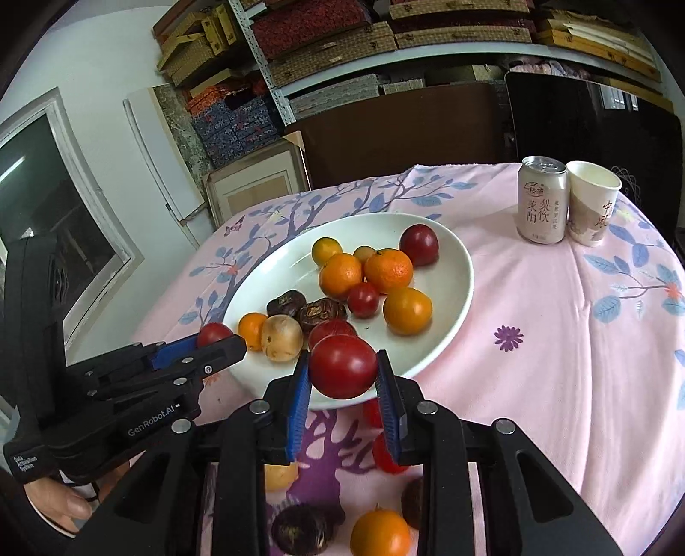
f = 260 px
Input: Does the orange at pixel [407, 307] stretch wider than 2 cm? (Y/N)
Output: Y
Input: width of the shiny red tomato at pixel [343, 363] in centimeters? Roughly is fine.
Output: around 3 cm
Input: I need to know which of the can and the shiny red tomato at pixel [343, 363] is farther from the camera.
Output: the can
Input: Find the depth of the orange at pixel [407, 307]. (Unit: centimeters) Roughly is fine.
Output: around 19 cm
